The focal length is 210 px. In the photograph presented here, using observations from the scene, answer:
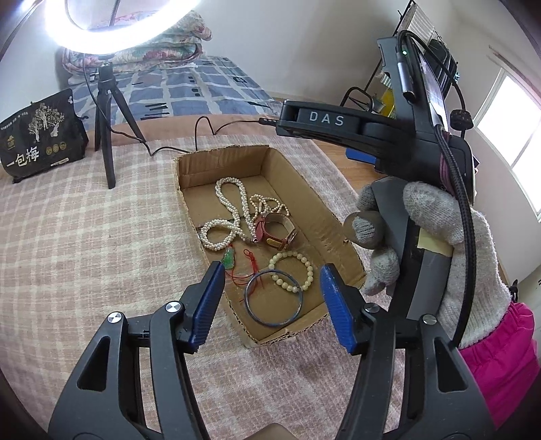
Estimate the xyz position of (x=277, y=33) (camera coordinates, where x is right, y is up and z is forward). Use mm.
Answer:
(48, 1345, 1132)

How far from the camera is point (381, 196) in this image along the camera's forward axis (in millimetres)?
138

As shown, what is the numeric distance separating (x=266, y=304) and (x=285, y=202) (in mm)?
170

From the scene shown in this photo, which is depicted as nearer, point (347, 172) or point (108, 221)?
point (108, 221)

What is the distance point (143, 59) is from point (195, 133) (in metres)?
0.72

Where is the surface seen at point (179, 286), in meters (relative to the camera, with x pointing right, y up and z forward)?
(-0.106, -0.085, 0.216)

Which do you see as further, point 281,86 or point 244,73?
point 281,86

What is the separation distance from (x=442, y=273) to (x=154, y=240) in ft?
0.97

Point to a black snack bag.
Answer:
(40, 135)

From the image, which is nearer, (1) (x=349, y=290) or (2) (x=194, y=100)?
(1) (x=349, y=290)

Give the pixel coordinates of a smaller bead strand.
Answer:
(266, 202)

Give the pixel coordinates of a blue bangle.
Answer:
[274, 303]

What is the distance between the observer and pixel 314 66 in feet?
4.85

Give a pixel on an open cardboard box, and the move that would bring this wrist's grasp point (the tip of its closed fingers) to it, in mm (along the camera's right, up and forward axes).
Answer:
[324,223], offset (76, 21, 159)

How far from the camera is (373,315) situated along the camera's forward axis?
6.6cm

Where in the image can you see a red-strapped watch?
[277, 232]

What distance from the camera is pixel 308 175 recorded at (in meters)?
0.42

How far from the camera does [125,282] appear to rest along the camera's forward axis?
195 mm

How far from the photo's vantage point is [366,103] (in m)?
1.67

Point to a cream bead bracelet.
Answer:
(292, 270)

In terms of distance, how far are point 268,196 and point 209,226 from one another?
11.8 cm

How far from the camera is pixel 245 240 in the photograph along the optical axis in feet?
0.90

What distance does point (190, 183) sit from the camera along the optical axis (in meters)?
0.30
